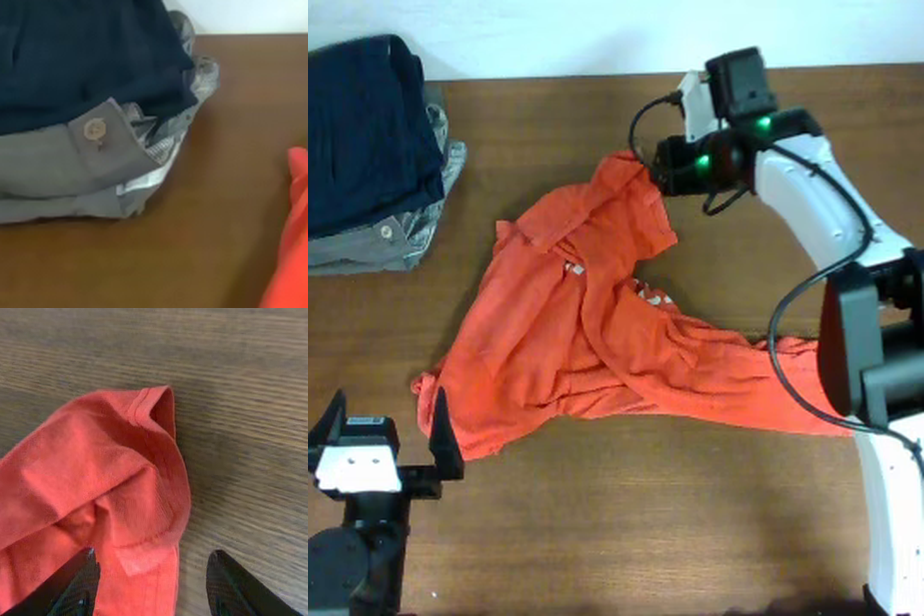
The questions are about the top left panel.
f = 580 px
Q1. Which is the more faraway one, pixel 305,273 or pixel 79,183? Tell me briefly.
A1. I'd go with pixel 79,183.

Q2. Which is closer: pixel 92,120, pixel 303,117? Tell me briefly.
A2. Pixel 92,120 is closer to the camera.

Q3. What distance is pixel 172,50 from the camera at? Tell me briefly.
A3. The depth is 44.8 cm.

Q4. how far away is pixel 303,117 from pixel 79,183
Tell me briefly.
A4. Somewhere around 20.4 cm.

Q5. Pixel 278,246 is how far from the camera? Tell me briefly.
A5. Approximately 35.1 cm.

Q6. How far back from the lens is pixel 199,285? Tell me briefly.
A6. It's roughly 33.0 cm from the lens.

